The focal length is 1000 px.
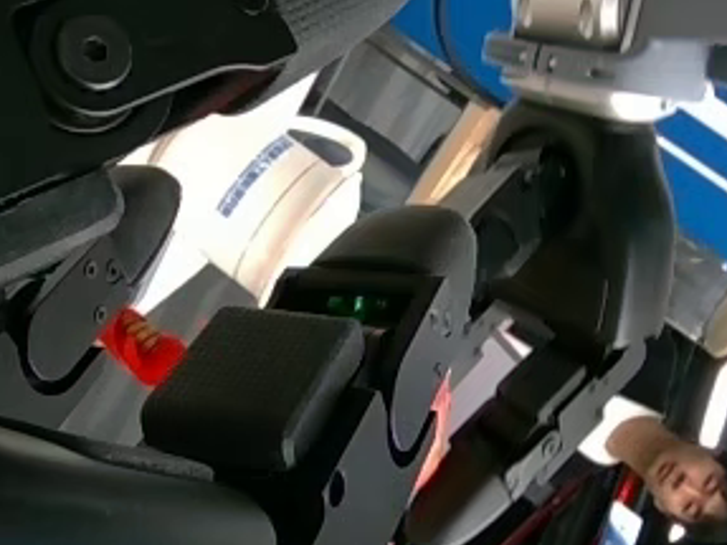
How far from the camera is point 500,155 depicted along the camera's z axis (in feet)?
1.25

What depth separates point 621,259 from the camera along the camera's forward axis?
1.181 ft

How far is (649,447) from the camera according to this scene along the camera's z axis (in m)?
2.13

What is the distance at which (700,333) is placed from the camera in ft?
5.52

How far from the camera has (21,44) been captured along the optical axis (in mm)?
76

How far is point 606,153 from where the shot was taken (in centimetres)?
35.7

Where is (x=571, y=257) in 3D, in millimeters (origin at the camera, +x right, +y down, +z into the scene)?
(75, -6, 372)

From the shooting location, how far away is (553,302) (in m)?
0.38

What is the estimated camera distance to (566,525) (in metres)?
5.06

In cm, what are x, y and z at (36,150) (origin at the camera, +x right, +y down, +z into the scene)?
(-2.6, -1.0, 7.7)

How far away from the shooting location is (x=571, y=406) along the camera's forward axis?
1.236 ft
